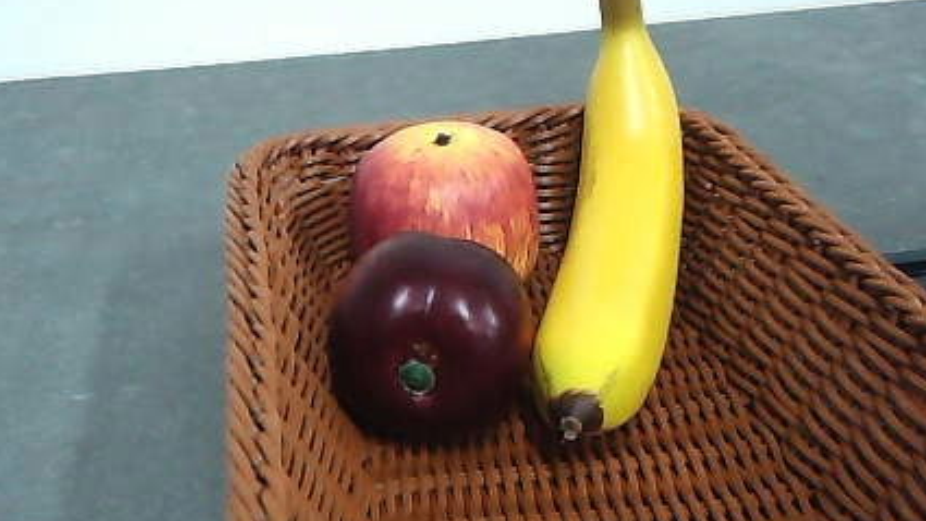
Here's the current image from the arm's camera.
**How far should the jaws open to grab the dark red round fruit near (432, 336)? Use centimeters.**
Around 6.1 cm

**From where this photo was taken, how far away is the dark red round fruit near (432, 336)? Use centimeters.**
Around 28.9 cm

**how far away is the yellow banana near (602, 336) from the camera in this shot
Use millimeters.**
Around 296 mm

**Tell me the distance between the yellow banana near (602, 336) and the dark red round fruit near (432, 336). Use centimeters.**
Around 5.2 cm

